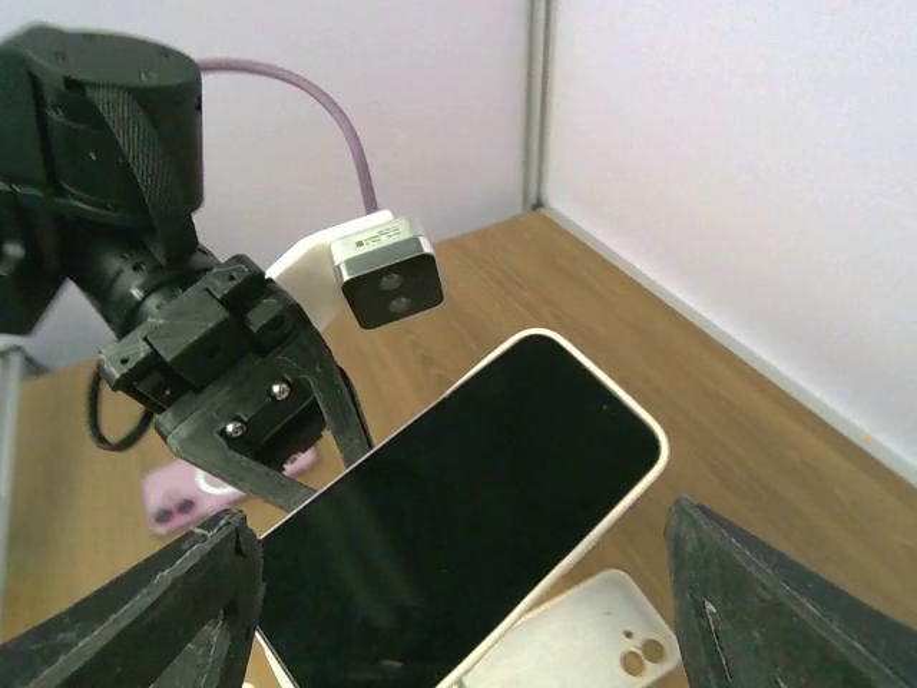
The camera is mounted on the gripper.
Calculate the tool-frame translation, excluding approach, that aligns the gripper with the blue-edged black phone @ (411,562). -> left by 1.6 centimeters, down by 6.8 centimeters
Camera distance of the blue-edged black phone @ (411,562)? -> approx. 17.7 centimeters
